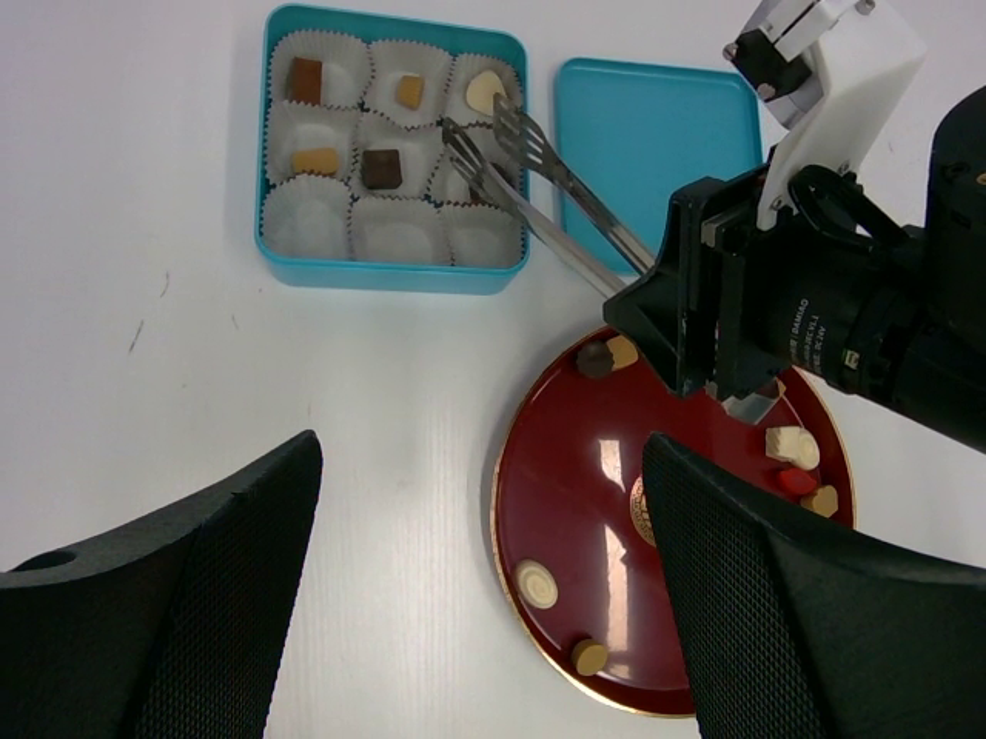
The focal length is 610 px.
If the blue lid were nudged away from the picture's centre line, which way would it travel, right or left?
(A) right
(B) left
(A)
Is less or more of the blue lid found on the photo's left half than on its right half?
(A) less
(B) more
(A)
